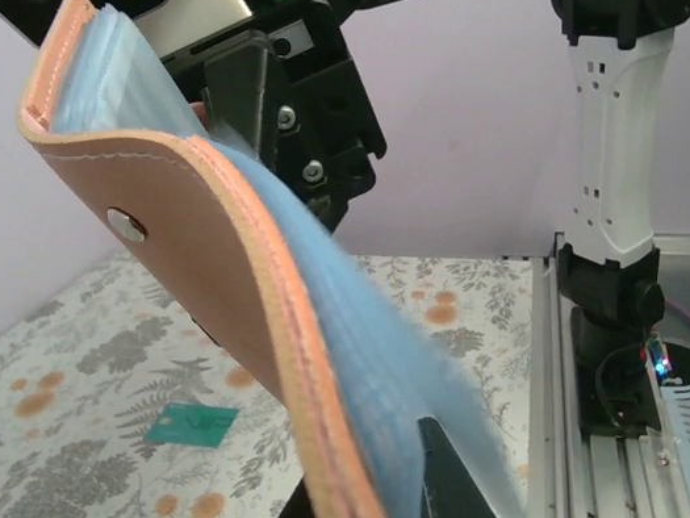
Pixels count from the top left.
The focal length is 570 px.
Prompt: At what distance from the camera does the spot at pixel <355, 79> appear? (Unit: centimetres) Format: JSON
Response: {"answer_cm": 19.4}

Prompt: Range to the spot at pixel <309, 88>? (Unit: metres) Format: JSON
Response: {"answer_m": 0.190}

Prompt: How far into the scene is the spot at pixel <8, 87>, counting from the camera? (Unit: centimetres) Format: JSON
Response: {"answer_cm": 79.8}

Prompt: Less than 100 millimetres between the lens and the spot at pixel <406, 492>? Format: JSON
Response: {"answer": true}

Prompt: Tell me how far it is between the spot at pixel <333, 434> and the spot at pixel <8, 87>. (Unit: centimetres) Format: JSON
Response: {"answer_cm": 90.2}

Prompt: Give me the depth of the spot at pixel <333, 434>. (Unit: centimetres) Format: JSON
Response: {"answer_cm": 6.6}

